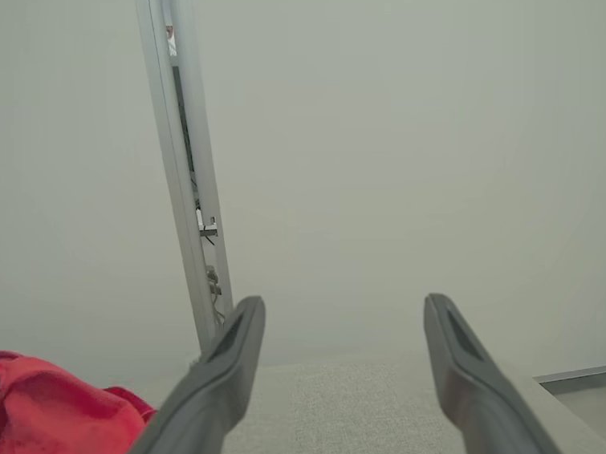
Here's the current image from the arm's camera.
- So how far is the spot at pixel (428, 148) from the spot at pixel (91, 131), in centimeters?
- Roughly 53.6 centimeters.
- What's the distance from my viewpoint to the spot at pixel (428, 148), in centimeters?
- The camera is 69.1 centimeters from the spot at pixel (428, 148).
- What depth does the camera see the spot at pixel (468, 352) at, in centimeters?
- Maybe 8.0 centimeters.
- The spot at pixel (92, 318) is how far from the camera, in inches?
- I'd say 27.1 inches.
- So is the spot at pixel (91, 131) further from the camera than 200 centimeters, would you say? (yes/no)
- no
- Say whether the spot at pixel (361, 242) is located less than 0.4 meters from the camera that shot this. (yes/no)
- no
